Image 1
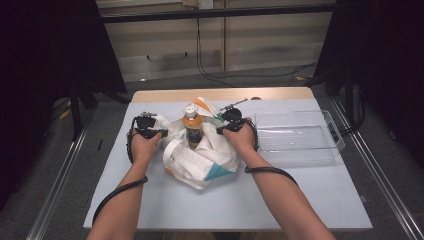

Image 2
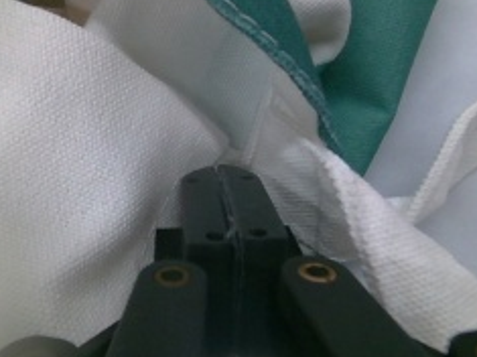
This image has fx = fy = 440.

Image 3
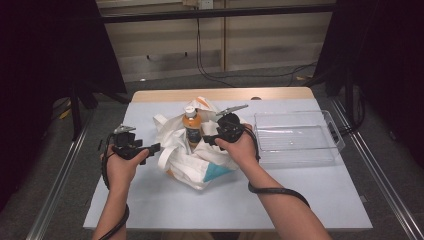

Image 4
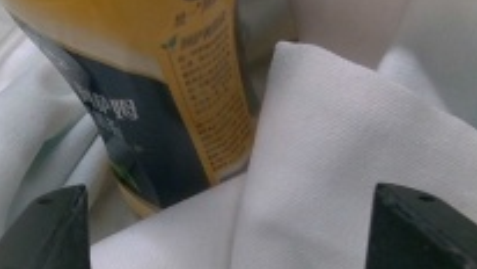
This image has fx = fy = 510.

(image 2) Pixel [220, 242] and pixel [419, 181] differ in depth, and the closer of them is pixel [220, 242].
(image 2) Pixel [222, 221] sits 3.3 inches from the camera.
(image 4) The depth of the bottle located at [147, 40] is 4.2 inches.
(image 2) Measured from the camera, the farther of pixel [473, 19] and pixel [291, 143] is pixel [473, 19].
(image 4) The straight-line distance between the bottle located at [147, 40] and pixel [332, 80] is 2.1 inches.
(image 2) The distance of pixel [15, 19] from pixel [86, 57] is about 0.6 inches.
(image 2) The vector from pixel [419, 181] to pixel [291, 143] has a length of 2.1 inches.
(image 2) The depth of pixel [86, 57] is 3.4 inches.
